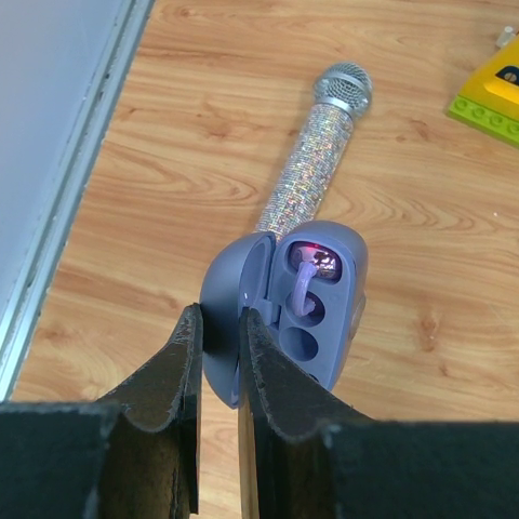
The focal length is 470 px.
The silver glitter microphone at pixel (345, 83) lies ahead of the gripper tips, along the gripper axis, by 280 mm.
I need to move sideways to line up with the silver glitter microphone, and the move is 98 mm to the right.
